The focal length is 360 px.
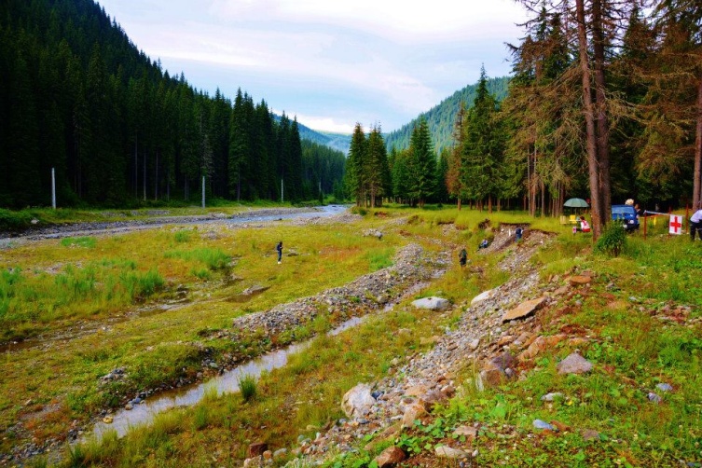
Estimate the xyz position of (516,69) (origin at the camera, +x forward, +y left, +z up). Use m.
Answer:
(14.37, -6.57, 6.52)

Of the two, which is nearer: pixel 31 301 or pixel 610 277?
pixel 610 277

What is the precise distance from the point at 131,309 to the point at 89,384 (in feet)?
25.8

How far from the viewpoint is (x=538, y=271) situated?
48.1 feet

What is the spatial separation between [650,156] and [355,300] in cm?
2015

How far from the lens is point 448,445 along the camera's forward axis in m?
5.04

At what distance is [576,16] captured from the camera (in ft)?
45.0

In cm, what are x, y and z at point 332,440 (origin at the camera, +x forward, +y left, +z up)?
(709, 36, -403)

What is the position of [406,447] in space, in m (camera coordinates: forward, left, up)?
(5.21, -0.79, -3.06)

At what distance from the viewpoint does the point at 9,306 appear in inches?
605

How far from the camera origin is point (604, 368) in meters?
6.35

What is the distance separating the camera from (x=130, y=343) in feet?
42.7

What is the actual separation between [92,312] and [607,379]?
62.7 ft

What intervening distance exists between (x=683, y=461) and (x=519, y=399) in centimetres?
210

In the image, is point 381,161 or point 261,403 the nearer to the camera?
point 261,403

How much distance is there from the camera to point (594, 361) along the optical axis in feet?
21.8

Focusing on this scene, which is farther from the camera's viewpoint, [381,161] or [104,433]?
[381,161]

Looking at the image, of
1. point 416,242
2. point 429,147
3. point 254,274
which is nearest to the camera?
point 254,274

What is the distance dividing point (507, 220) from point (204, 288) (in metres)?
25.9

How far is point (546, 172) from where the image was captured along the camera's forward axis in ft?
47.7

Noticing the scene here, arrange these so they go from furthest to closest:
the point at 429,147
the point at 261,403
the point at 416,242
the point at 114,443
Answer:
the point at 429,147
the point at 416,242
the point at 261,403
the point at 114,443

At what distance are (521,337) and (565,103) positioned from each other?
1058cm

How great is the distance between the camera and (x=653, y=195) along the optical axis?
3897 cm
